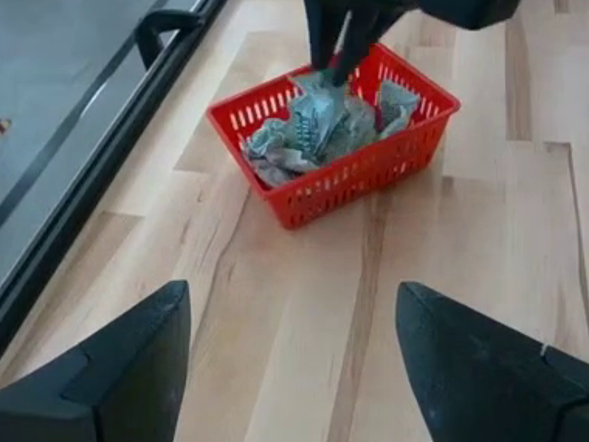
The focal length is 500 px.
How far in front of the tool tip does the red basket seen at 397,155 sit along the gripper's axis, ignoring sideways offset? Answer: 246 millimeters
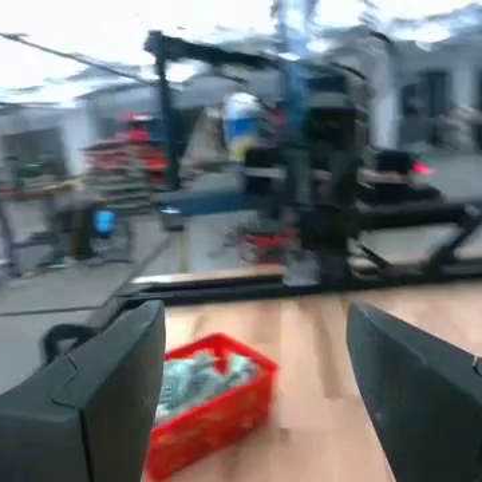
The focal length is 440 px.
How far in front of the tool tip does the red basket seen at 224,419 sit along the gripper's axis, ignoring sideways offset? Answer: 205 millimeters
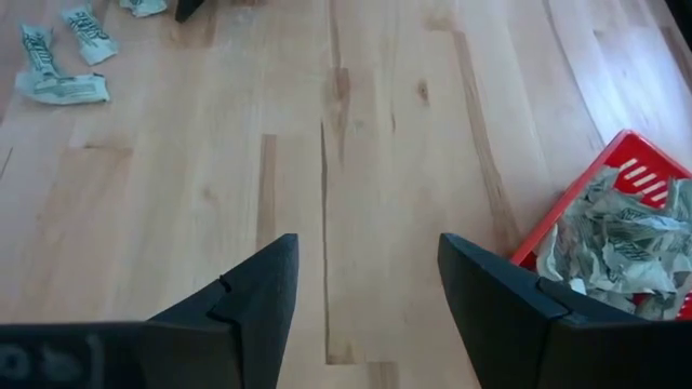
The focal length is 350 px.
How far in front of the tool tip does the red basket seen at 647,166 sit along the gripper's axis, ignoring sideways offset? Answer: 120 millimeters
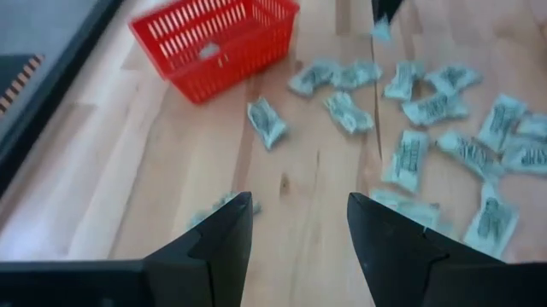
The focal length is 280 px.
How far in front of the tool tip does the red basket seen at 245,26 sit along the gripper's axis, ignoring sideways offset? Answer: 285 millimeters
